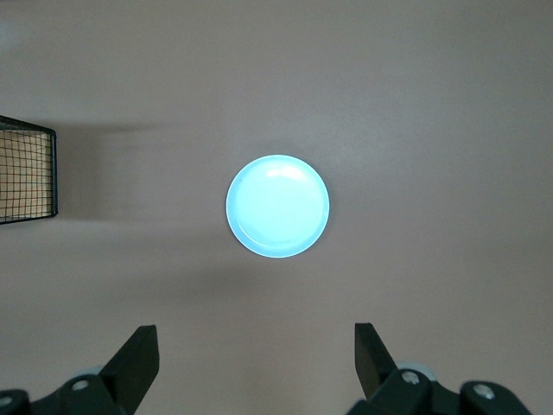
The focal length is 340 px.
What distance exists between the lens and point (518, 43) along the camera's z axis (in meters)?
0.59

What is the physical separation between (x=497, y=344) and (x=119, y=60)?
2.884 feet

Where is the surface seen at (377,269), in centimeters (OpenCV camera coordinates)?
(18.4, 11.3, 62.4)

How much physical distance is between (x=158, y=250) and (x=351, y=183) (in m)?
0.38

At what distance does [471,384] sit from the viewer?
99 millimetres

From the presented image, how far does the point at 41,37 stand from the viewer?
58.7 cm

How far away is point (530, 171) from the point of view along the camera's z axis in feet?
2.00

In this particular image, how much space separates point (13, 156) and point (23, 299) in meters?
0.27

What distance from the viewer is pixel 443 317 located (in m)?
0.63

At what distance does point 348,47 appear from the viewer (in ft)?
1.94

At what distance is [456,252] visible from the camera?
62.2cm

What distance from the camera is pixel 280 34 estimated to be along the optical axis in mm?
588

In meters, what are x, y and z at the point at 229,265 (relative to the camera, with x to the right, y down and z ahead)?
(-0.092, 0.106, 0.622)

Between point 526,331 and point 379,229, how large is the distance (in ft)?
1.15

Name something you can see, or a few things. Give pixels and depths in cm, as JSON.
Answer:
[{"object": "pale blue plate", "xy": [278, 206], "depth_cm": 61.4}]
